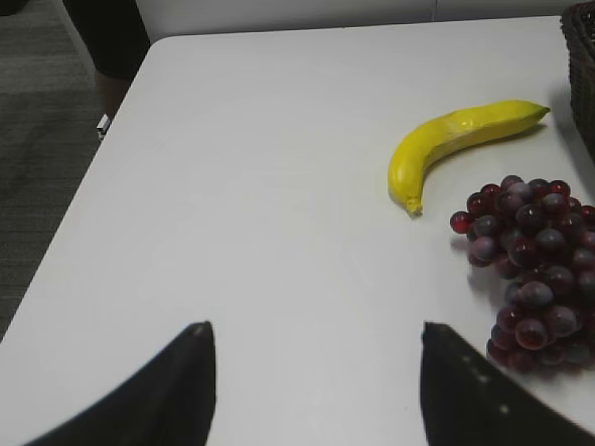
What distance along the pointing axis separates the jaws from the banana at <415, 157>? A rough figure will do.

352mm

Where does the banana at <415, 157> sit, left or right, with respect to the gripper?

right

